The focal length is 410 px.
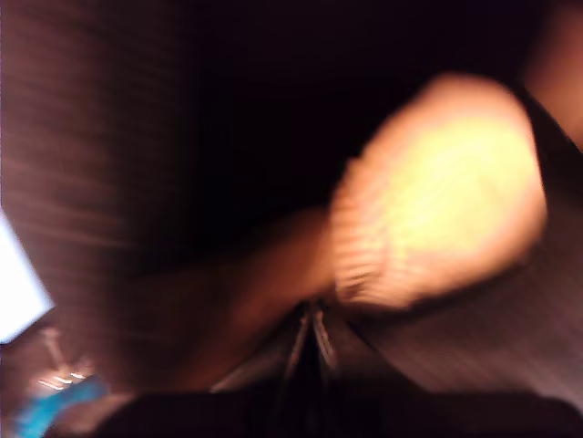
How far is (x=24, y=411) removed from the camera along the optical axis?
0.498 m

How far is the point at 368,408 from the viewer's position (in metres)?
0.067

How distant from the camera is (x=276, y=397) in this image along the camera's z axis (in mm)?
80

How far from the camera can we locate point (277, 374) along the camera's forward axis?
87mm

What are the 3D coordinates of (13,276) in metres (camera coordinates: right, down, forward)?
(-0.294, 0.055, 0.427)

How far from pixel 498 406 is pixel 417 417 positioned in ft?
0.037

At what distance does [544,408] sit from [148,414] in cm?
5.2

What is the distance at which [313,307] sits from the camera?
0.410 feet

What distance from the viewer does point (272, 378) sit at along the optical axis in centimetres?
8.5

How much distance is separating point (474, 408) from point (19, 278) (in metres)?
0.492

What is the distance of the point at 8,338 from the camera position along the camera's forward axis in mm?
444

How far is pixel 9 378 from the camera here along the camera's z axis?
51.2cm

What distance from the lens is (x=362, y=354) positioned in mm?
95

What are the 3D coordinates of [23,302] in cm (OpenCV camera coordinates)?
(-29.2, 8.3, 44.1)

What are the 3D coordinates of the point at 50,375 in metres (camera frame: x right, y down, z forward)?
(-0.313, 0.191, 0.523)

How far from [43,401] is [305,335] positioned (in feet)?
1.726
